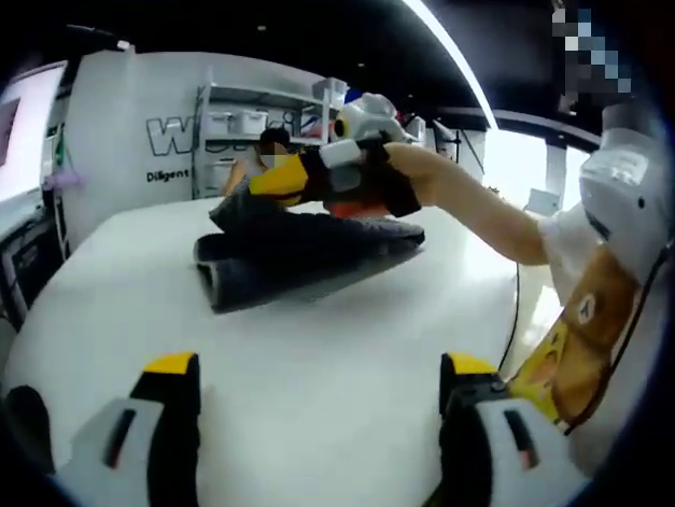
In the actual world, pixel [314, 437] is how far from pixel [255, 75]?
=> Around 376.5 centimeters.
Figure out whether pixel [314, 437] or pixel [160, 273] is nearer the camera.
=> Pixel [314, 437].
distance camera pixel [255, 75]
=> Around 242.3 centimeters.
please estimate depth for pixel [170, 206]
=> Around 76.6 centimeters.
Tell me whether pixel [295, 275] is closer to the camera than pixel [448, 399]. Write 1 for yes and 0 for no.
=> 0
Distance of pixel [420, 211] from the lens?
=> Around 86.7 centimeters.
